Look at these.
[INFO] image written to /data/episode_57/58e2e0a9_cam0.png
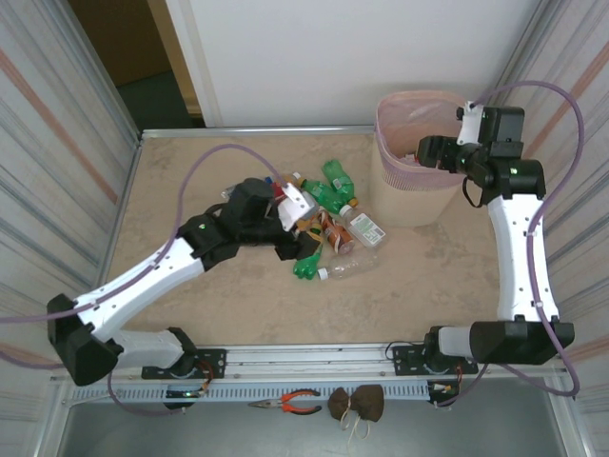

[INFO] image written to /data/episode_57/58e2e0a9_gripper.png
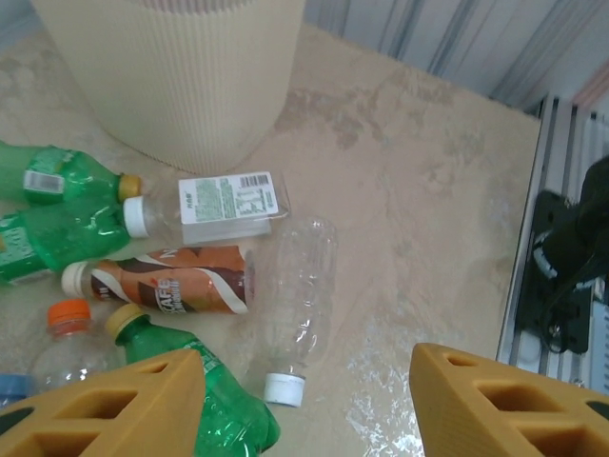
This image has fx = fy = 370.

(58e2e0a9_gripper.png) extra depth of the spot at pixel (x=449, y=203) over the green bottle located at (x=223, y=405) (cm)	18.1
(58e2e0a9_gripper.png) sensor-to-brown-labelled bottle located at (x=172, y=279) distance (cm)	30.4
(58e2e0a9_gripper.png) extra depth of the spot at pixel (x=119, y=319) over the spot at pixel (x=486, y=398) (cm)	23.0
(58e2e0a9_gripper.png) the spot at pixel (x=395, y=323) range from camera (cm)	36.7
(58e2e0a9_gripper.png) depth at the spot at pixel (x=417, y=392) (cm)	8.9
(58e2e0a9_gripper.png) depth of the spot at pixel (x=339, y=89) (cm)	53.1
